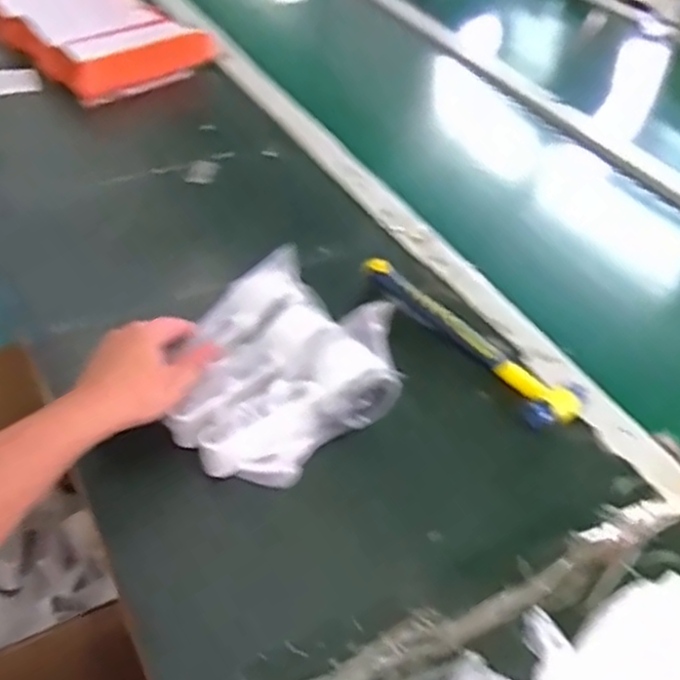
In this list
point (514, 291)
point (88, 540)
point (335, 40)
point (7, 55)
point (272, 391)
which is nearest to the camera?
point (272, 391)

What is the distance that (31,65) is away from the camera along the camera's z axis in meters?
1.093

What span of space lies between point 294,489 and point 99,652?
23.1 centimetres

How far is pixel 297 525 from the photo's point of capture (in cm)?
69.9

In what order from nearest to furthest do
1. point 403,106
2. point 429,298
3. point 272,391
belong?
point 272,391 < point 429,298 < point 403,106

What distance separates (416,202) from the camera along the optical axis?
1717mm

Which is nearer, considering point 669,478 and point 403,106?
point 669,478

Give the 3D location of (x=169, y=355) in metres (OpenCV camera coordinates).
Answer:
(-0.140, 0.013, 0.595)

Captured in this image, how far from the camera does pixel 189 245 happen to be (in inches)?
58.14

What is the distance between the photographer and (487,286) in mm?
794

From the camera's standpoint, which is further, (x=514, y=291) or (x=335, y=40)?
(x=335, y=40)

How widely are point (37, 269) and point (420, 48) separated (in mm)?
1174

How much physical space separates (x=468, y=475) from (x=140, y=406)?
316 mm

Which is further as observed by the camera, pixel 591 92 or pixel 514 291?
pixel 591 92

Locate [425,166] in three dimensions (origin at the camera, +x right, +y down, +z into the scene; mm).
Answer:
(188, -387, 1693)

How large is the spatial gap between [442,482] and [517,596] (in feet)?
0.624

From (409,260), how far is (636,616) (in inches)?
16.26

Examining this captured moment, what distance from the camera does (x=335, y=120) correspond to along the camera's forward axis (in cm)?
215.5

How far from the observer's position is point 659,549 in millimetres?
552

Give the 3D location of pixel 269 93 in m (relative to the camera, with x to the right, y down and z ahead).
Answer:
(-0.117, -0.404, 1.226)

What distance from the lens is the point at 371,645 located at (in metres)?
0.491

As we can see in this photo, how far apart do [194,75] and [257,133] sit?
0.212m

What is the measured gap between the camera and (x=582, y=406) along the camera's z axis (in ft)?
2.114
